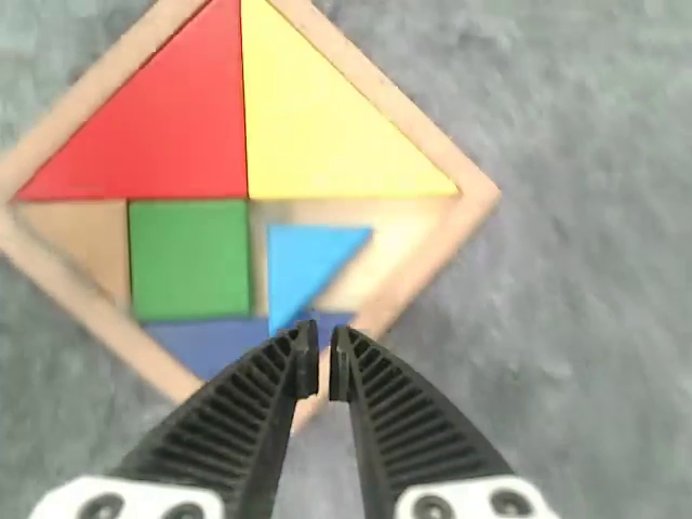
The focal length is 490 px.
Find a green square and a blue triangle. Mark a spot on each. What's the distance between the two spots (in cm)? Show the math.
Green square: at (188, 245), depth ≈ 15.3 cm
Blue triangle: at (306, 254), depth ≈ 16.0 cm
Difference across the image ≈ 3.6 cm
Depth difference = 16.0 - 15.3 = 0.7 cm
Distance = √(difference across the image² + depth difference²) = √(3.6² + 0.7²) = 3.7 cm
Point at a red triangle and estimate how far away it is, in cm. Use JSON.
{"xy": [167, 140], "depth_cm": 15.4}
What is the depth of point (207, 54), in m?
0.15
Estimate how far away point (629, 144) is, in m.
0.18
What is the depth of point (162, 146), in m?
0.15
